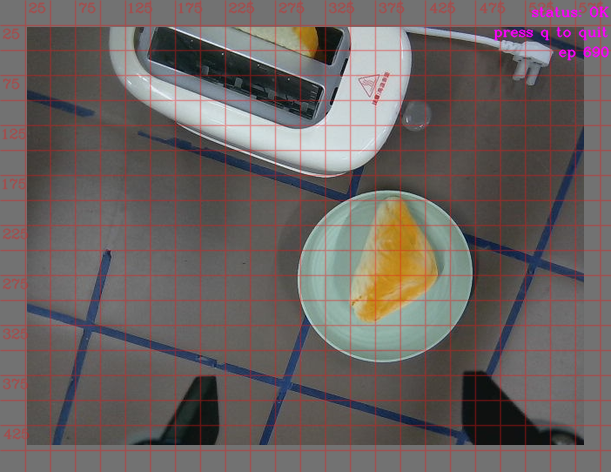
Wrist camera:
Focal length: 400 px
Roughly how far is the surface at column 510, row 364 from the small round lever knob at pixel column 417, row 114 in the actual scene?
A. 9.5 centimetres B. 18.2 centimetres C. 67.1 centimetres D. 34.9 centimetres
D.

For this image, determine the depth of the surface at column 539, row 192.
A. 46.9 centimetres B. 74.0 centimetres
A.

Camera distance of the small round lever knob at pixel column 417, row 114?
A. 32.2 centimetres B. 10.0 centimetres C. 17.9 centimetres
A.

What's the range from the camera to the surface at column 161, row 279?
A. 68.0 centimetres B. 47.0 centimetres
B.

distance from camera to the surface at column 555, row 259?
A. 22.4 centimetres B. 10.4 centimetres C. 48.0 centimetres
C.

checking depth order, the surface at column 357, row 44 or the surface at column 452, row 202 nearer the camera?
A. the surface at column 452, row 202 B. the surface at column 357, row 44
B.

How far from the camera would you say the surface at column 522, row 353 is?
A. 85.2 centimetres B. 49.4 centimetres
B.

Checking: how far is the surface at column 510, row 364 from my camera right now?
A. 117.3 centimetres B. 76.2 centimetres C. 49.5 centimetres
C.

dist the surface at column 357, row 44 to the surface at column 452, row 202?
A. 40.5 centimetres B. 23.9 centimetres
B.

